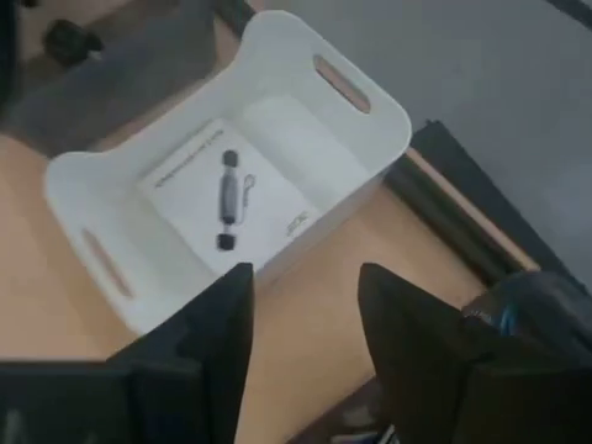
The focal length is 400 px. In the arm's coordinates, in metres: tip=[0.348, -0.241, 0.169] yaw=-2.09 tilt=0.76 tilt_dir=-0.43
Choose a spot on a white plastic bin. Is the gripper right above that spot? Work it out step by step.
White plastic bin: pixel (354, 139)
Spot straight below the gripper: (299, 348)
Error right in the image ≈ 0.046 m
Error up in the image ≈ 0.144 m
Image right, in the arm's axes = (cos(yaw), sin(yaw)) = (cos(-2.09), sin(-2.09)) = (-0.496, -0.868)
Image up, in the arm's axes = (-sin(yaw), cos(yaw)) = (0.868, -0.496)
Move = error right × image right + error up × image up = 0.046 × (-0.496, -0.868) + 0.144 × (0.868, -0.496) = (0.102, -0.111) m
Goal = tip + move = (0.348, -0.241) + (0.102, -0.111) = (0.450, -0.352) m
Length of the move = √(0.102² + (-0.111)²) = 0.151 m
Lined up (within 0.02 m)? 0.151 ≥ 0.02, so no
